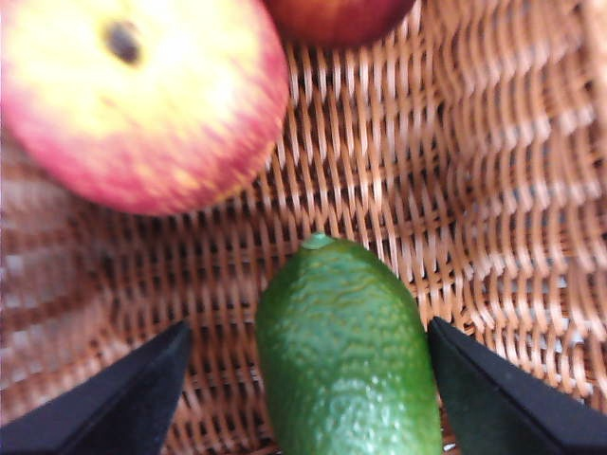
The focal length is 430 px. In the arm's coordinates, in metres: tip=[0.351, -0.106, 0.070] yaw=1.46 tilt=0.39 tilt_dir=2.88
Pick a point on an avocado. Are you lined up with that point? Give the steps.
Avocado: at (346, 355)
Going straight down, the gripper lands at: (314, 331)
Gap right in the image ≈ 0.006 m
Gap up in the image ≈ -0.003 m
Image right, in the arm's axes = (cos(yaw), sin(yaw)) = (cos(1.46), sin(1.46)) = (0.111, 0.994)
Image up, in the arm's axes = (-sin(yaw), cos(yaw)) = (-0.994, 0.111)
Move = gap right * image right + gap up * image up = 0.006 * (0.111, 0.994) + (-0.003) * (-0.994, 0.111) = (0.004, 0.006) m
Goal = tip + move = (0.351, -0.106) + (0.004, 0.006) = (0.355, -0.100) m
Length of the move = sqrt(0.004^2 + 0.006^2) = 0.007 m
Lined up (within 0.02 m)? 0.007 < 0.02, so yes
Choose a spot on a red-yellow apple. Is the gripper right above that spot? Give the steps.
Red-yellow apple: at (143, 95)
Going straight down, the gripper lands at: (314, 331)
Gap right in the image ≈ -0.038 m
Gap up in the image ≈ 0.056 m
Image right, in the arm's axes = (cos(yaw), sin(yaw)) = (cos(1.46), sin(1.46)) = (0.111, 0.994)
Image up, in the arm's axes = (-sin(yaw), cos(yaw)) = (-0.994, 0.111)
Move = gap right * image right + gap up * image up = -0.038 * (0.111, 0.994) + 0.056 * (-0.994, 0.111) = (-0.060, -0.032) m
Goal = tip + move = (0.351, -0.106) + (-0.060, -0.032) = (0.291, -0.138) m
Length of the move = sqrt((-0.060)^2 + (-0.032)^2) = 0.068 m
Lined up (within 0.02 m)? 0.068 >= 0.02, so no
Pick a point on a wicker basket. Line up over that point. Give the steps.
Wicker basket: at (493, 190)
Going straight down, the gripper lands at: (314, 331)
Gap right in the image ≈ 0.064 m
Gap up in the image ≈ 0.042 m
Image right, in the arm's axes = (cos(yaw), sin(yaw)) = (cos(1.46), sin(1.46)) = (0.111, 0.994)
Image up, in the arm's axes = (-sin(yaw), cos(yaw)) = (-0.994, 0.111)
Move = gap right * image right + gap up * image up = 0.064 * (0.111, 0.994) + 0.042 * (-0.994, 0.111) = (-0.035, 0.068) m
Goal = tip + move = (0.351, -0.106) + (-0.035, 0.068) = (0.316, -0.038) m
Length of the move = sqrt((-0.035)^2 + 0.068^2) = 0.076 m
Lined up to begin with (within 0.02 m)? 0.076 >= 0.02, so no
